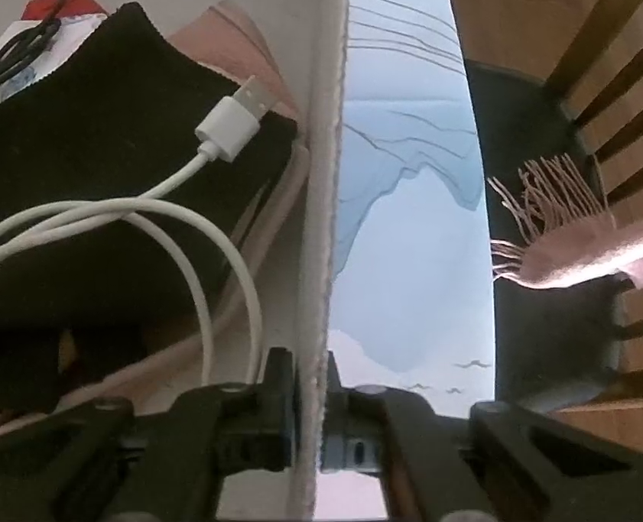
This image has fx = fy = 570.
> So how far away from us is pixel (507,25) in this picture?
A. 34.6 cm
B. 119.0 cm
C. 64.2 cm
B. 119.0 cm
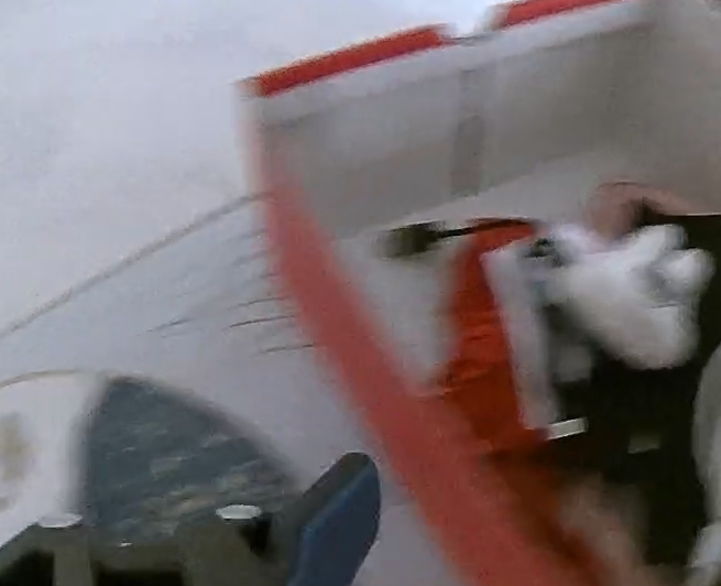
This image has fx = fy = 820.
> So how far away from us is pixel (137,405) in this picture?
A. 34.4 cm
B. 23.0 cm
A. 34.4 cm
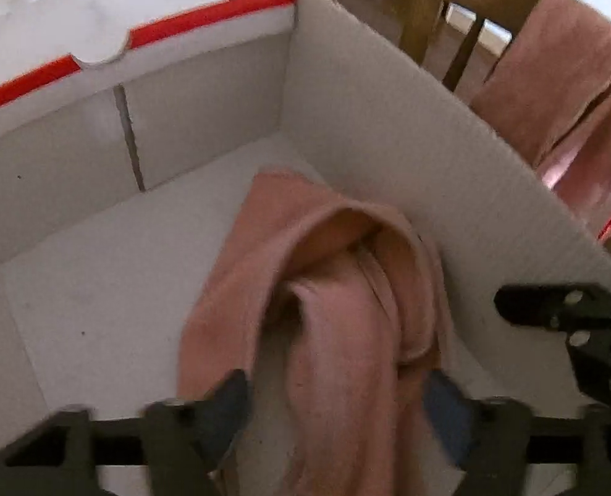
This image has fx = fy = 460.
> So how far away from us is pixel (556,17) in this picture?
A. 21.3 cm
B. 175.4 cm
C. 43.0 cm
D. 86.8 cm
C. 43.0 cm
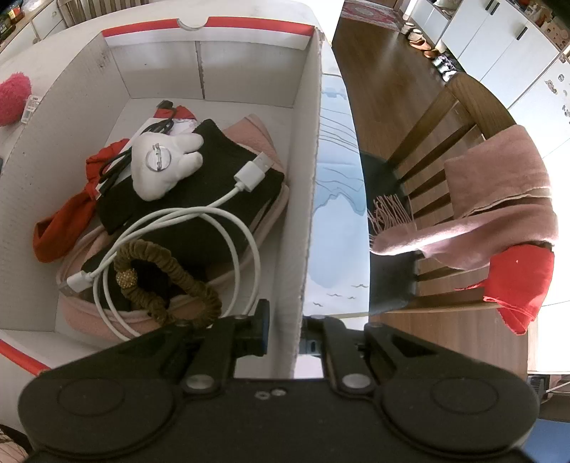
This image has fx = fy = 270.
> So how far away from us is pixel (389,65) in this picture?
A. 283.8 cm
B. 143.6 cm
B. 143.6 cm
